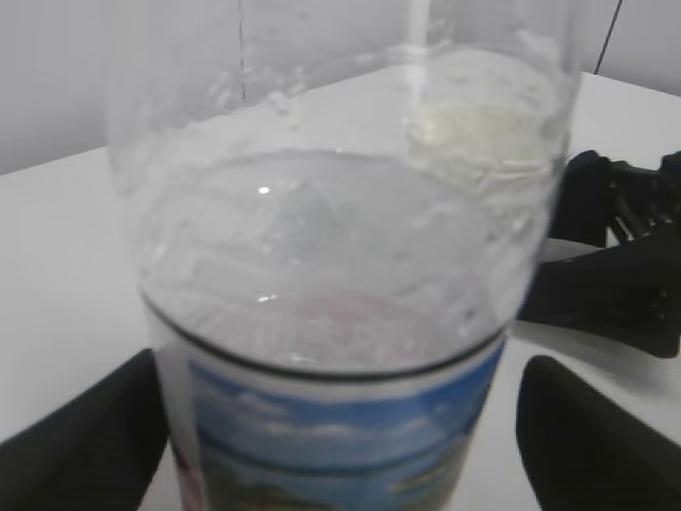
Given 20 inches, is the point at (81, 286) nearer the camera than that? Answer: Yes.
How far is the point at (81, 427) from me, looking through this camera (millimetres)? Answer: 84 millimetres.
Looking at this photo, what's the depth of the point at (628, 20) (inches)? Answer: 25.5 inches.
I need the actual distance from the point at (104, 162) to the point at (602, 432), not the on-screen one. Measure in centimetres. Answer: 35.8 centimetres.
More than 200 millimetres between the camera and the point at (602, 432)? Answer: No.
